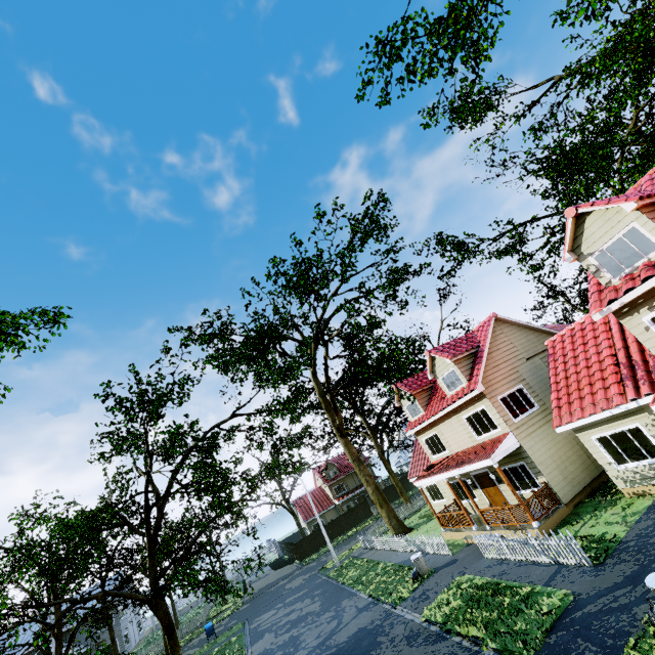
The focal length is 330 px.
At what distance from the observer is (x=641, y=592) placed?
27.6 feet

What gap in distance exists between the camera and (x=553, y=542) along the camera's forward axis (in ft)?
37.5

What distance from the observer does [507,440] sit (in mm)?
15547

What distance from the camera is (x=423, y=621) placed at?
1295cm

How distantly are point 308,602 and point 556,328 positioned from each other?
36.6 meters

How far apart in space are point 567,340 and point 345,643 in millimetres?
17179

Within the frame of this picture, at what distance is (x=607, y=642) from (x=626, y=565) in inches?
118

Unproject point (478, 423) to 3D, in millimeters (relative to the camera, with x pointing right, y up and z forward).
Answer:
(8138, -5159, 17656)

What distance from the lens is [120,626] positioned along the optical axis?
1631 inches

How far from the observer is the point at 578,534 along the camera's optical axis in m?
12.4

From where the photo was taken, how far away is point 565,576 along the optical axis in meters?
10.6

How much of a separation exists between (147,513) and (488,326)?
19195mm

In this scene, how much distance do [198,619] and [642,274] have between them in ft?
161

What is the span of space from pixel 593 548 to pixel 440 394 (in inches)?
394

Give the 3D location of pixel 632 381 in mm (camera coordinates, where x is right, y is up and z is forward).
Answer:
(10851, -1909, 11633)

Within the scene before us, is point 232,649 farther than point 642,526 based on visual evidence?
Yes

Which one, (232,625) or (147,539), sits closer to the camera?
(147,539)

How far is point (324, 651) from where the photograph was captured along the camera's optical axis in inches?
587

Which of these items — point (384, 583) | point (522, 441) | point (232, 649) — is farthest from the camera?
point (232, 649)

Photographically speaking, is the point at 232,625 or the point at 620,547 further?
the point at 232,625

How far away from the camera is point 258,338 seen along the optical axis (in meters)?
32.5

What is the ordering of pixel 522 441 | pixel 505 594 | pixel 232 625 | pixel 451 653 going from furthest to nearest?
pixel 232 625 > pixel 522 441 > pixel 505 594 > pixel 451 653

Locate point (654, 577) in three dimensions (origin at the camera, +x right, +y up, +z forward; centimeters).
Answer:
(719, -550, 720)
